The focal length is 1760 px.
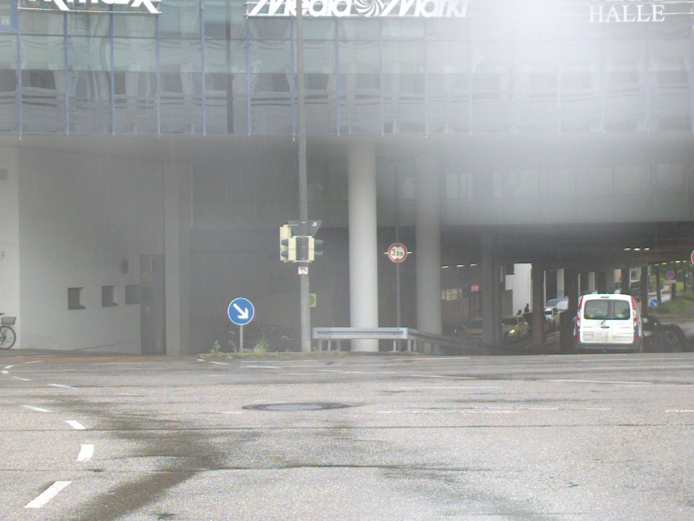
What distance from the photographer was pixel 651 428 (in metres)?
16.5

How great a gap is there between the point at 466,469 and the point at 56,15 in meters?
36.1

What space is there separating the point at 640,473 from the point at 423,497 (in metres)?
1.87

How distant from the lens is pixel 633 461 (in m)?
13.2

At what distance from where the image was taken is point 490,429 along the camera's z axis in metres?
16.6

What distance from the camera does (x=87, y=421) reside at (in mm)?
18283

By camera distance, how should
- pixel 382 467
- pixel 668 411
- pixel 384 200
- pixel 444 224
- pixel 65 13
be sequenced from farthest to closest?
pixel 444 224 > pixel 384 200 > pixel 65 13 > pixel 668 411 > pixel 382 467

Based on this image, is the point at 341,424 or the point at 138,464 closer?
the point at 138,464

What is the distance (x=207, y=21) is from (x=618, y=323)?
1347cm

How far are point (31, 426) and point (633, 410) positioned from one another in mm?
6250

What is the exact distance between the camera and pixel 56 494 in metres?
11.8

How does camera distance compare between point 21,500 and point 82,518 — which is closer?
point 82,518

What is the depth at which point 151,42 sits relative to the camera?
45653 mm

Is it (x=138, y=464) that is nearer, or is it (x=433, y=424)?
(x=138, y=464)

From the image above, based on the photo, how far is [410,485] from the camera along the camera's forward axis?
12.0 meters

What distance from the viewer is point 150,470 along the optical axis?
13.4 metres

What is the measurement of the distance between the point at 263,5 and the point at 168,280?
1519 cm

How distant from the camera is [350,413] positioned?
18770 millimetres

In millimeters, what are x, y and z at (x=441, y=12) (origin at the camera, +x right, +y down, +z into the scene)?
(2503, -6558, 46791)

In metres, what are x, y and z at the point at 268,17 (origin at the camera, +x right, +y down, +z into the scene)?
(-2.08, -6.37, 46.53)

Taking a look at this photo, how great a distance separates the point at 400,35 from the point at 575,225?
21510mm

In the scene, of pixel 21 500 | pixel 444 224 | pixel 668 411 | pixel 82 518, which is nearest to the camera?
pixel 82 518

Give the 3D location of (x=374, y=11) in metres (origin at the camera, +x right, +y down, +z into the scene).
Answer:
(0.73, -6.52, 46.50)
